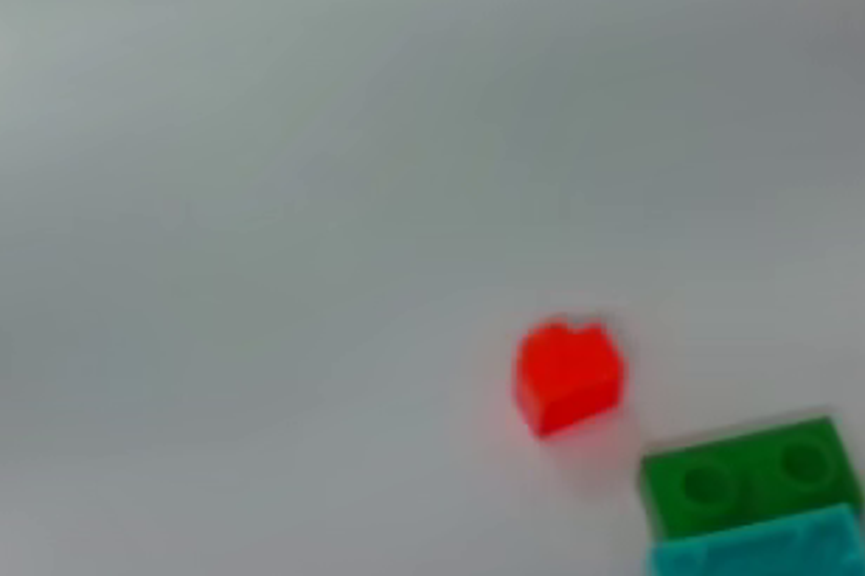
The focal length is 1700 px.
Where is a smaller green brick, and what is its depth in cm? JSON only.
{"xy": [748, 476], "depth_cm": 27.4}
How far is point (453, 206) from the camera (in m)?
0.316
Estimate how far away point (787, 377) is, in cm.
29.1
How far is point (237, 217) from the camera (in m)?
0.320
